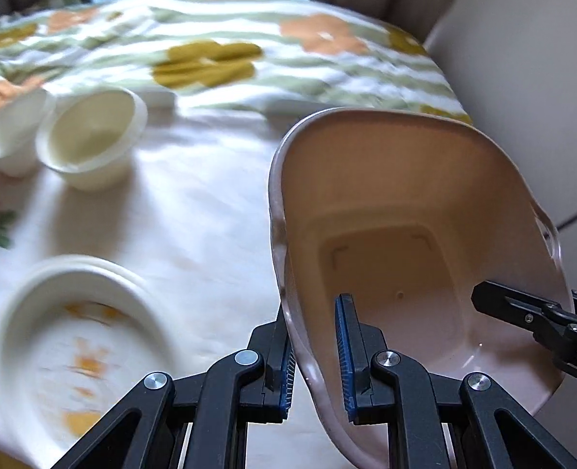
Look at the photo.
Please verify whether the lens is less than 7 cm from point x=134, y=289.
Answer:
No
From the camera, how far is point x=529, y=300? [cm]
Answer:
About 10.6 cm
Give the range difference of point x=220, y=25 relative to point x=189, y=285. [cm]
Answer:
About 47.6 cm
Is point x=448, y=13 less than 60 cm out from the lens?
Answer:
No
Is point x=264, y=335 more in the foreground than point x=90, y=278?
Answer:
Yes
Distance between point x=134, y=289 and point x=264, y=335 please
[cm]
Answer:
About 12.4 cm
